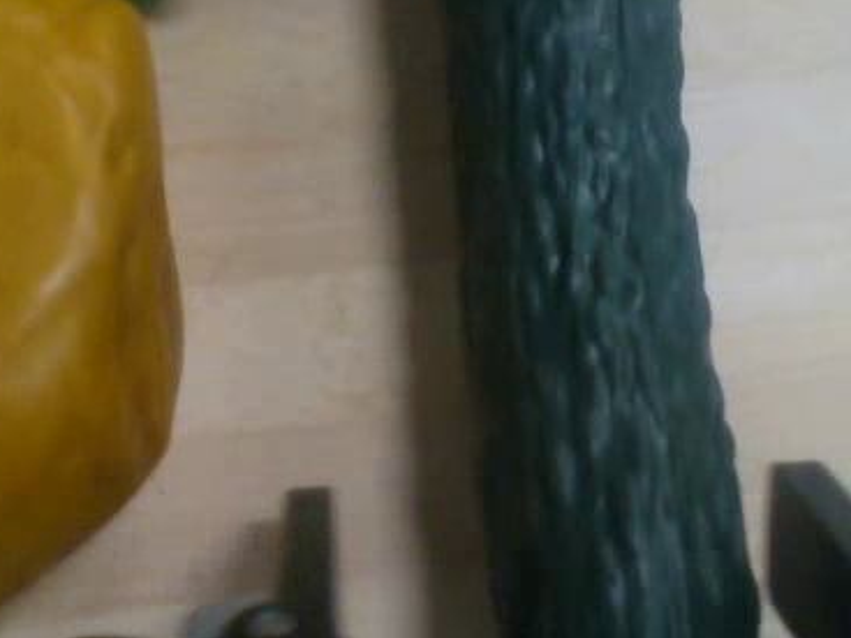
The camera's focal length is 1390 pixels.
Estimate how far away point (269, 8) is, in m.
0.232
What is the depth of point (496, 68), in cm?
19.5
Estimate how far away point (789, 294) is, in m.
0.225
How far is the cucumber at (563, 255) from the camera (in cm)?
19.1
